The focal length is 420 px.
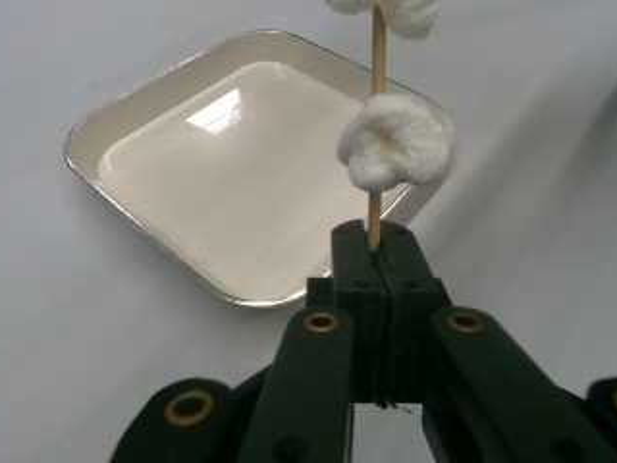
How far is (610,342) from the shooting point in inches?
6.29

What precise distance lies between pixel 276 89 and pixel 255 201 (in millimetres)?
88

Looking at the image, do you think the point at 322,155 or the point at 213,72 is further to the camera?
the point at 213,72

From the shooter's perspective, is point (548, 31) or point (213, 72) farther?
point (548, 31)

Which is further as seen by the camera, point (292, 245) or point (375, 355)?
point (292, 245)

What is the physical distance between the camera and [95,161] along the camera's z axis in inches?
8.40

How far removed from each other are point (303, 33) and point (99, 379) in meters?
0.25

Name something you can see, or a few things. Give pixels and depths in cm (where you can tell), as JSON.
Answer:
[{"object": "thin wooden skewer", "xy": [376, 58]}, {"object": "shallow white tray", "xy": [110, 124], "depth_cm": 22.0}]

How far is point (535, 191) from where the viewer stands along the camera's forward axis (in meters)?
0.21

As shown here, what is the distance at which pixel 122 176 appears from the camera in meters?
0.21

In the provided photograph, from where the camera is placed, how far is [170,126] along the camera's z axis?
0.765 ft

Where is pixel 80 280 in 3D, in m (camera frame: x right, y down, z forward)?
(-0.096, 0.021, 0.179)

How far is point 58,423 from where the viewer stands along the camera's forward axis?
146mm

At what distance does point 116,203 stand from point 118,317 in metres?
0.05

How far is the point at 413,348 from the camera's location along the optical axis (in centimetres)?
7.8

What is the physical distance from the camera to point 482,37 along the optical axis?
29.3 cm

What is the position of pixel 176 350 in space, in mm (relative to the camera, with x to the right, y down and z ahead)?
(-50, 45, 161)

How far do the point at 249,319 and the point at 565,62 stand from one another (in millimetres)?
269
